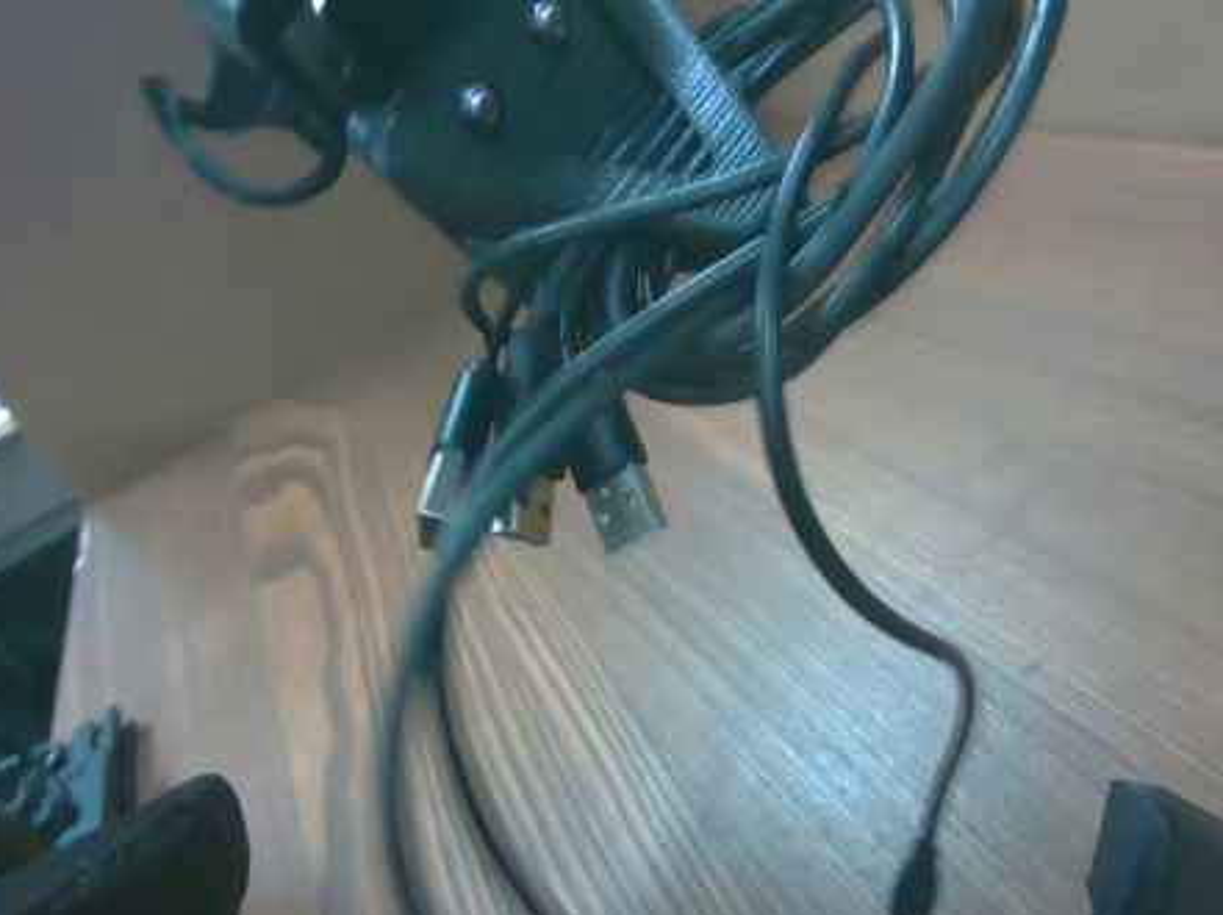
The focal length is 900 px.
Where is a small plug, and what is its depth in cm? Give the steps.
Position in the image: (611, 472)
Edges: (590, 424), (644, 540)
Span in pixels = sqrt((644 - 590)^2 + (540 - 424)^2) = 128 px
Physical span ≈ 2.2 cm
Distance = focal length * physical span / span in pixels = 900 * 2.2 / 128 = 15.5 cm
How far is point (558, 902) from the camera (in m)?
0.324
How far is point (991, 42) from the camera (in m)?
0.114
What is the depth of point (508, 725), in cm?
40.2
